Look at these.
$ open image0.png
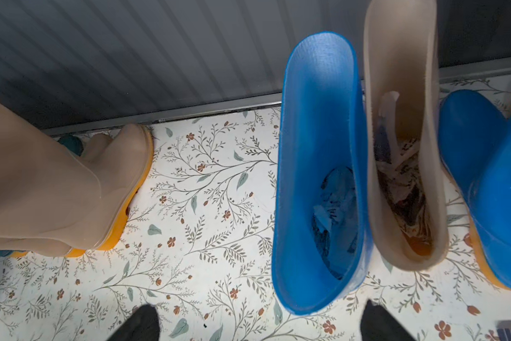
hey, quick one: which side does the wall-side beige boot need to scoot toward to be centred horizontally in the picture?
right
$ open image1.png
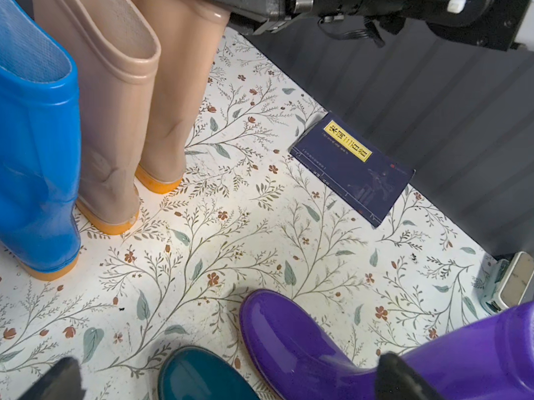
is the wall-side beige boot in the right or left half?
left
